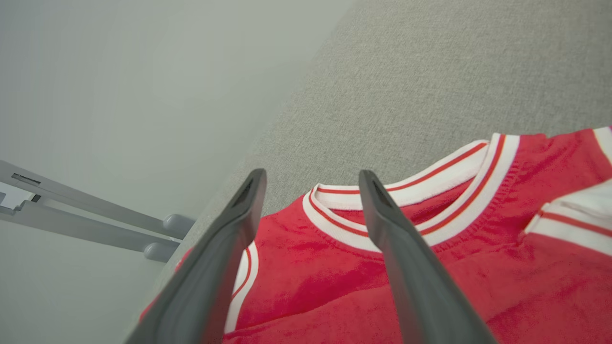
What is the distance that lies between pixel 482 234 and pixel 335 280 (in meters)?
0.103

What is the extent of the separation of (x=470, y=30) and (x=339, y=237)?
10.40 inches

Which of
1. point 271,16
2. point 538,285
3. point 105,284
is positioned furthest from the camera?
point 271,16

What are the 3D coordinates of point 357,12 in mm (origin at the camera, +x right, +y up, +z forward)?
(88, 257, 385)

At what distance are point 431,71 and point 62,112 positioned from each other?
54.3 centimetres

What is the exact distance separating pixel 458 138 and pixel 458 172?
0.039 m

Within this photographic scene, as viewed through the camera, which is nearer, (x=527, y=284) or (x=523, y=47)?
(x=527, y=284)

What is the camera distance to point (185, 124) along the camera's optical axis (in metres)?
0.513

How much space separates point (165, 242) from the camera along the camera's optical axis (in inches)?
21.76

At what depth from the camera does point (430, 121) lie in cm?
21.2

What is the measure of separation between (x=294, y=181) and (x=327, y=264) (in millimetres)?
97

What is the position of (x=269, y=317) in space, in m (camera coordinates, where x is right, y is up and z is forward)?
(-0.026, -0.107, 0.162)

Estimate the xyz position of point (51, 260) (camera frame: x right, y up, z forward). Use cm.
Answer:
(-46.1, -17.3, 39.5)

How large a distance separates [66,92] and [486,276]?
0.566 metres

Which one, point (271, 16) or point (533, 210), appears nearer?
point (533, 210)

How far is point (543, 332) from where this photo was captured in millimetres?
112

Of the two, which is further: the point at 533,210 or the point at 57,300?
the point at 57,300

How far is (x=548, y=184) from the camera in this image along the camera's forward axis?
0.470 feet

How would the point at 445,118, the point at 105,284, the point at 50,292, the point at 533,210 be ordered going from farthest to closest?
the point at 105,284 → the point at 50,292 → the point at 445,118 → the point at 533,210

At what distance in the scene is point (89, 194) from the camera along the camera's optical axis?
42.1cm

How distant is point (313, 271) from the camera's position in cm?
17.6

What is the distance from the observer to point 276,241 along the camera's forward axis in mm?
209

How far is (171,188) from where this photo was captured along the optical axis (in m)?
0.534
